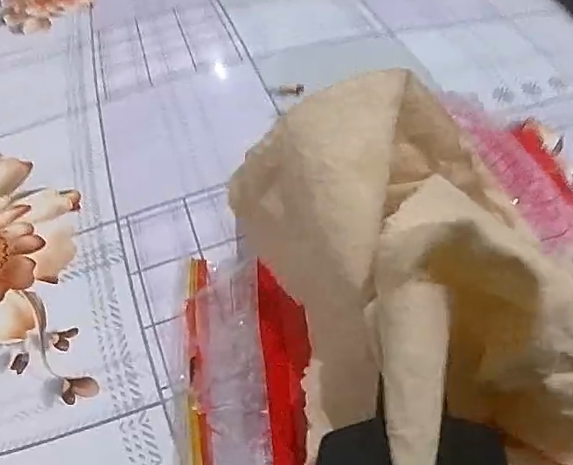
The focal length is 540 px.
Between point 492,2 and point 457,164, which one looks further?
point 492,2

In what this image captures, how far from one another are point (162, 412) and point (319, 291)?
0.107 m

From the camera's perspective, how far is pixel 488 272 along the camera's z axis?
101 millimetres

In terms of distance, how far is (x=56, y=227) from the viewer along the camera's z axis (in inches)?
9.98

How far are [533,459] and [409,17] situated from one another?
1.088ft

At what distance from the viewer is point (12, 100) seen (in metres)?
0.317

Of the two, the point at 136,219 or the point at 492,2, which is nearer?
the point at 136,219

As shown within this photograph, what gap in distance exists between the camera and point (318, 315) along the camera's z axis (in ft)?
0.421

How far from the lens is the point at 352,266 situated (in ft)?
0.377

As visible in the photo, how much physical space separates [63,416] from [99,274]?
0.222ft

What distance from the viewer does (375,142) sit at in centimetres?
12.1

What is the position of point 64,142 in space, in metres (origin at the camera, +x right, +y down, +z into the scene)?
(-0.130, -0.051, 0.290)

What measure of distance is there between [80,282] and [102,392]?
5.6 cm

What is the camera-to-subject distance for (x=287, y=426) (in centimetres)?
18.2

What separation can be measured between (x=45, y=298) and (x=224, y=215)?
0.094 m

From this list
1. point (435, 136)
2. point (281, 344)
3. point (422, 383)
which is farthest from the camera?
point (281, 344)

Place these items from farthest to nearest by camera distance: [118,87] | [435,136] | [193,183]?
[118,87] → [193,183] → [435,136]

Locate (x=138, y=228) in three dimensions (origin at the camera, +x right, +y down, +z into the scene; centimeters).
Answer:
(-7.1, -0.2, 25.2)

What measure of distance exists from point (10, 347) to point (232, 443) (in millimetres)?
110

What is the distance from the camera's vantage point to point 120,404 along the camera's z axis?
20.0 centimetres

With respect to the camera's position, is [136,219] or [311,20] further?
[311,20]

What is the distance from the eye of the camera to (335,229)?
0.390 ft

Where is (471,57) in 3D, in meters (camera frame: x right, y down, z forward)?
(0.121, -0.120, 0.333)
